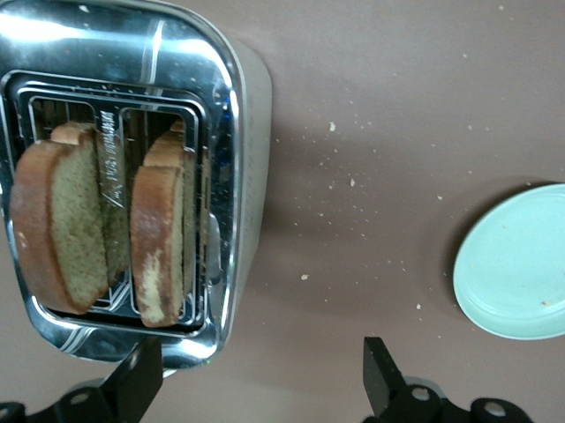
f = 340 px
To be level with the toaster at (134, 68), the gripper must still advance 2.6 centimetres.
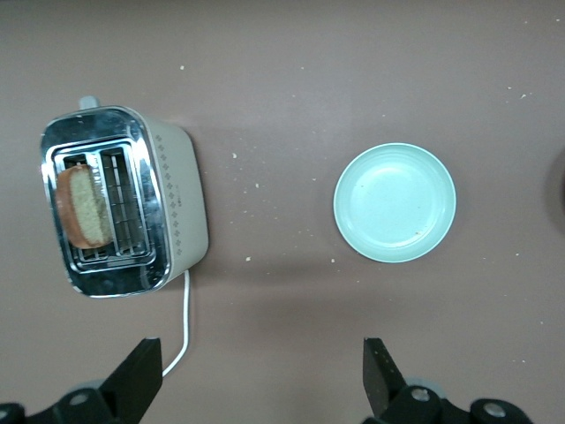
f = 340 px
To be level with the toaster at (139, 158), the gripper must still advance 27.5 centimetres.
